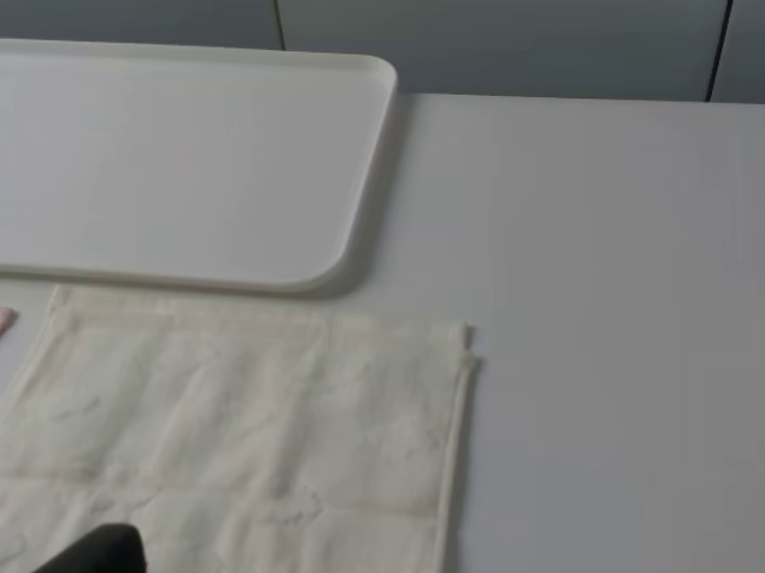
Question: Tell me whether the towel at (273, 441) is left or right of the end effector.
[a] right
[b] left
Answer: [b] left

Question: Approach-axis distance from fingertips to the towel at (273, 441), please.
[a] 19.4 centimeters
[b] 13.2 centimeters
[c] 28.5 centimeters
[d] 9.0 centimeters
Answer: [c] 28.5 centimeters

